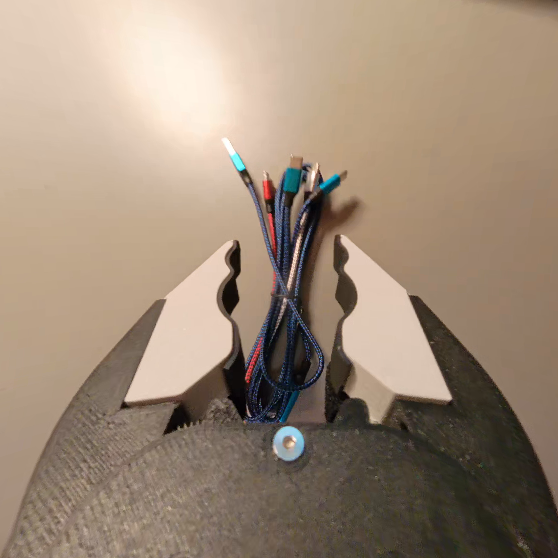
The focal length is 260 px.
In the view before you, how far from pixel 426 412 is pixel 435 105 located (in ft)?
0.683

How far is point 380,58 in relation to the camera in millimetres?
180

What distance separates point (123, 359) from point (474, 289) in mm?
200

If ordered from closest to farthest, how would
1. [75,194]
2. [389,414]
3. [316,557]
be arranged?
[316,557] < [389,414] < [75,194]

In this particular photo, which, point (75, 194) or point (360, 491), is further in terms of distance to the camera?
point (75, 194)

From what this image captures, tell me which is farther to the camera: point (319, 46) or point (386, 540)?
point (319, 46)

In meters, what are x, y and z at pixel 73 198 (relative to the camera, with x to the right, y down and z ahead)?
(-0.158, -0.063, 0.205)

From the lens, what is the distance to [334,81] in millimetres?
184

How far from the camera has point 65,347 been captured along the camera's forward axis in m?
0.202

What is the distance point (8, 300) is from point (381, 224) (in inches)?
11.25

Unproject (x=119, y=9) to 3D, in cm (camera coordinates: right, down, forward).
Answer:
(-12.7, -21.6, 20.4)

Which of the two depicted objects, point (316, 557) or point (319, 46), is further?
point (319, 46)

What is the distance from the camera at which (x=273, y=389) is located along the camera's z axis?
181 millimetres

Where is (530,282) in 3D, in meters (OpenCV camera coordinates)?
(0.168, 0.002, 0.166)

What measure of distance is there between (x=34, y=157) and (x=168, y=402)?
0.834 feet

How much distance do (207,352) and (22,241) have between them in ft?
0.750

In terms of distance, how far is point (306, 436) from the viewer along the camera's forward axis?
5.3 centimetres

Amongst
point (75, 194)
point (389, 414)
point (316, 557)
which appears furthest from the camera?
point (75, 194)

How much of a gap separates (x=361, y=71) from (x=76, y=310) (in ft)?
0.907

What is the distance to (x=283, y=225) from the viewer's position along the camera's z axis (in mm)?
172

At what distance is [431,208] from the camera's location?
0.573 feet

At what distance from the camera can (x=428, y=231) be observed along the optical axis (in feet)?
0.573

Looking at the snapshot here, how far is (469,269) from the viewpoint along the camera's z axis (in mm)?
171
